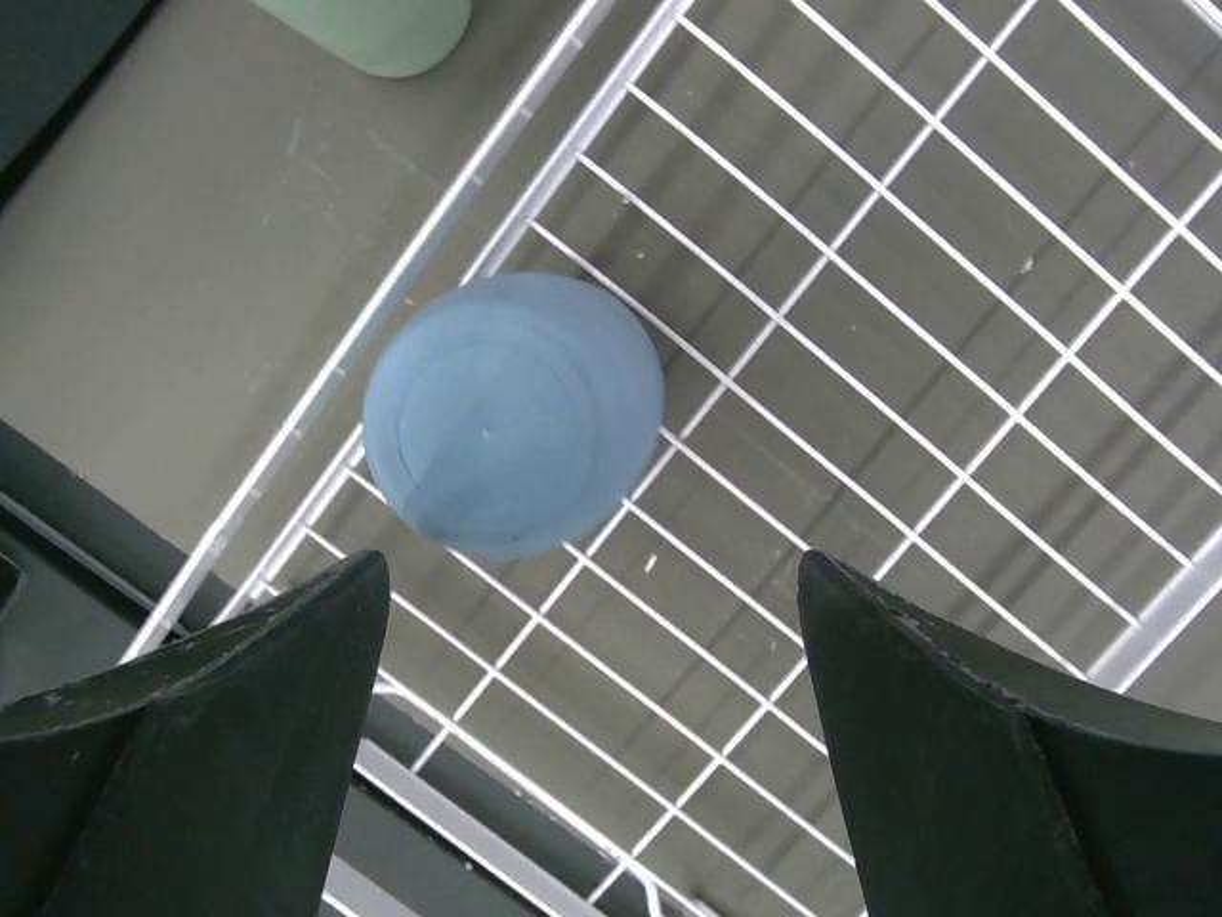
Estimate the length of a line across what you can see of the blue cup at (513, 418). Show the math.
Physical span ≈ 6.0 cm
Edges: (513, 274), (513, 556)
Apparent span = 556 - 274 = 282 px
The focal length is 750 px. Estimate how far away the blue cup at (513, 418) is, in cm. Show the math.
Depth = focal length × physical span / apparent span = 750 × 6.0 / 282 = 16.0 cm
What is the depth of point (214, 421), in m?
0.302
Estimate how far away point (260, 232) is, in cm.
29.0
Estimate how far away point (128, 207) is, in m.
0.290
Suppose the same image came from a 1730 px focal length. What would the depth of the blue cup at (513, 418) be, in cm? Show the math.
Depth = focal length × physical span / apparent span = 1730 × 6.0 / 282 = 36.8 cm
